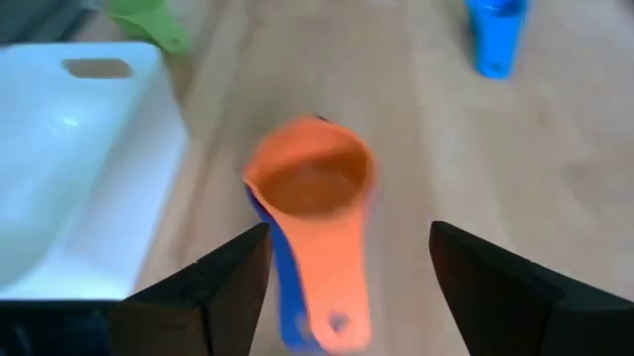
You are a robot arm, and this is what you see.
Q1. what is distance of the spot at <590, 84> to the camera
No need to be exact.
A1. The depth is 321 millimetres.

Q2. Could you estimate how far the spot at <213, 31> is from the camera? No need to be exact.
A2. 406 millimetres.

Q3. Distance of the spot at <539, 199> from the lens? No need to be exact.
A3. Roughly 248 millimetres.

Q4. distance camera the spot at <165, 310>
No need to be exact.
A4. 46 millimetres from the camera.

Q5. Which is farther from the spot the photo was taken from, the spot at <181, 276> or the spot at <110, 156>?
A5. Probably the spot at <110, 156>.

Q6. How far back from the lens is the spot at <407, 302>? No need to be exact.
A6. I'd say 208 millimetres.

